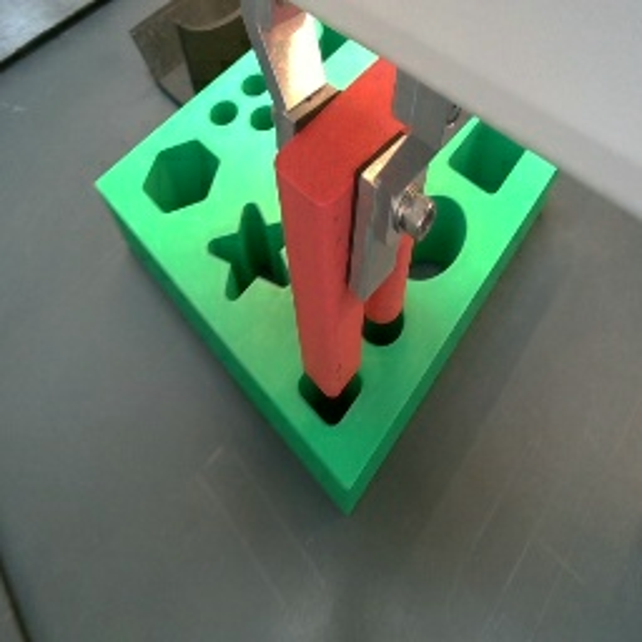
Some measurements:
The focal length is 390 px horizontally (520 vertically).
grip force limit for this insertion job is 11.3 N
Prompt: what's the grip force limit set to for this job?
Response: the grip force limit is 11.3 N.

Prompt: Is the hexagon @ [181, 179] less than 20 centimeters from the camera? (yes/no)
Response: no

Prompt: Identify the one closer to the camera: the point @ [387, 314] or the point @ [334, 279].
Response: the point @ [334, 279]

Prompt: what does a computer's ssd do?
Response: stores files and programs long term

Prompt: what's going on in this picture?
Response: a gripper with metal fingers is holding a red two-pronged piece over a green block with shaped holes, on a grey surface.

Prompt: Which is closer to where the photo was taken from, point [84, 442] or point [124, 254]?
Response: point [84, 442]

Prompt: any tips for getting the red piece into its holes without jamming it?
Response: keep it upright, line up both prongs with their holes, and lower it slowly without forcing it.

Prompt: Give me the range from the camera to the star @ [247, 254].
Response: 26.0 centimeters

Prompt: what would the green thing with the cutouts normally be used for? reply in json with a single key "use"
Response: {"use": "holding or sorting pieces that fit into its shaped holes"}

